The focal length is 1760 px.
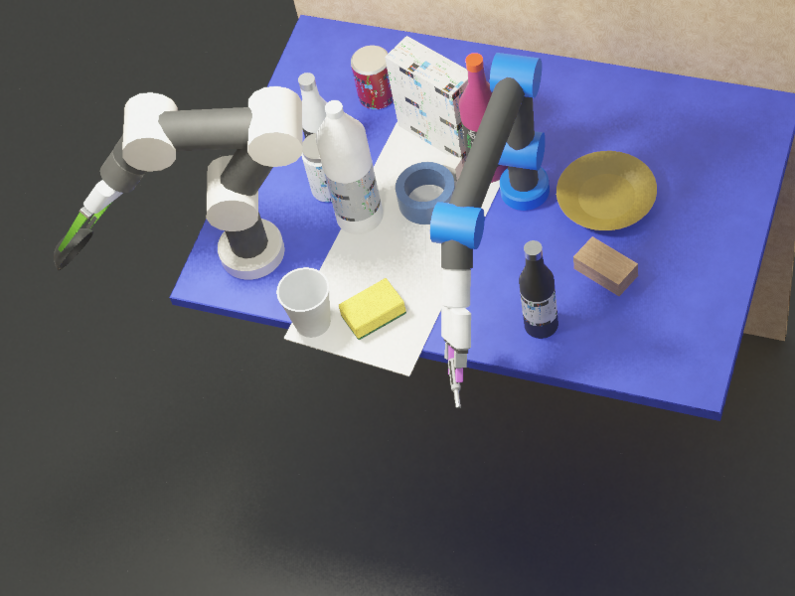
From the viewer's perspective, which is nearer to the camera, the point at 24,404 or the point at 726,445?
the point at 726,445

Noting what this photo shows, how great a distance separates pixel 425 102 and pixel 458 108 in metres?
0.075

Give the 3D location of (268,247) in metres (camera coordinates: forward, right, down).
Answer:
(3.210, -0.234, -0.091)

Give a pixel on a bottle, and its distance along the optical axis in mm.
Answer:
[538, 294], 2955 mm

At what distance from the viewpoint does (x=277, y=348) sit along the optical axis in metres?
4.173

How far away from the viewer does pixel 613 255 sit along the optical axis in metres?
3.101

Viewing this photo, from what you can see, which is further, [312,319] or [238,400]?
[238,400]

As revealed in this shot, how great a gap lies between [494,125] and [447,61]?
0.942 ft

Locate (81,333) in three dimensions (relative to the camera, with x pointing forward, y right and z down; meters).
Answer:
(4.269, -0.764, 0.085)

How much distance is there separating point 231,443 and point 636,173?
1.286 m

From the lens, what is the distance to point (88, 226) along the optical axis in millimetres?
3225

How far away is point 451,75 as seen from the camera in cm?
316.3

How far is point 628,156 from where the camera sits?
3.238 metres

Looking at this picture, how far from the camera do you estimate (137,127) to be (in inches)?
117.18

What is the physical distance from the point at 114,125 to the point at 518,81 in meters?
1.906

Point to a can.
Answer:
[372, 76]

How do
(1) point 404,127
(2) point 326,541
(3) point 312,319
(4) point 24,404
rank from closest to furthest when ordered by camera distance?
(3) point 312,319, (1) point 404,127, (2) point 326,541, (4) point 24,404

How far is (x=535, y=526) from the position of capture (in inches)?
150.71

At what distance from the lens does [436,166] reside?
10.648 ft
